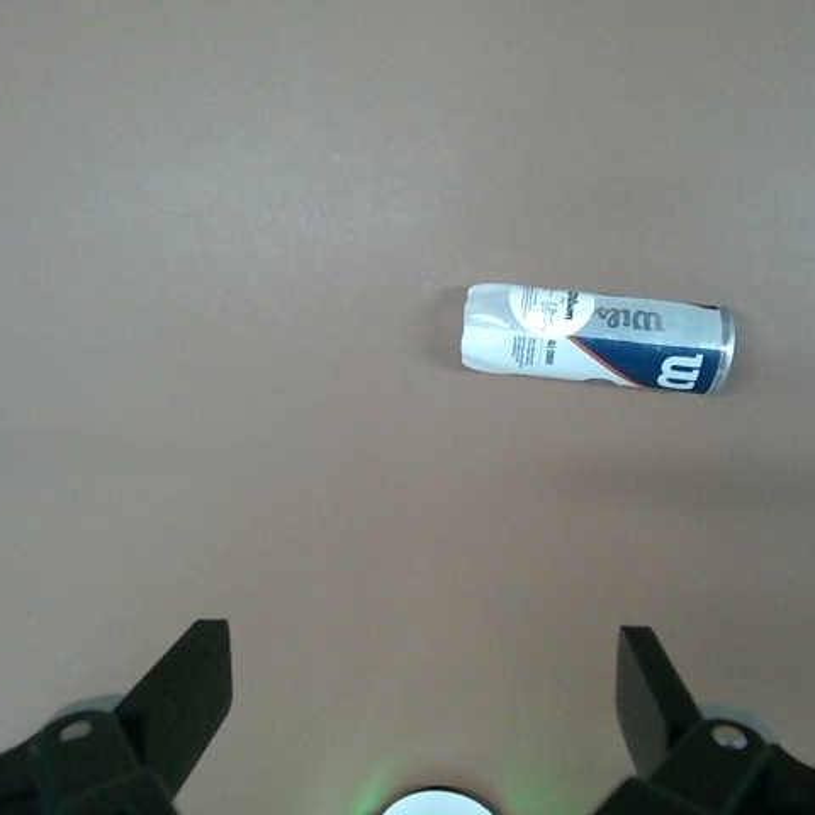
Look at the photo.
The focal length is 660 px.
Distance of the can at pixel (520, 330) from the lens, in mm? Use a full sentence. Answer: The camera sees the can at pixel (520, 330) at a depth of 526 mm.
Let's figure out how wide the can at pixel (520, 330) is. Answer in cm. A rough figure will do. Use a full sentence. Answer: The span of the can at pixel (520, 330) from edge to edge is 7 cm.
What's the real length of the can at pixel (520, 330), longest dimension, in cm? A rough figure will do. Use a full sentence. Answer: The maximum extent of the can at pixel (520, 330) is roughly 21 cm.
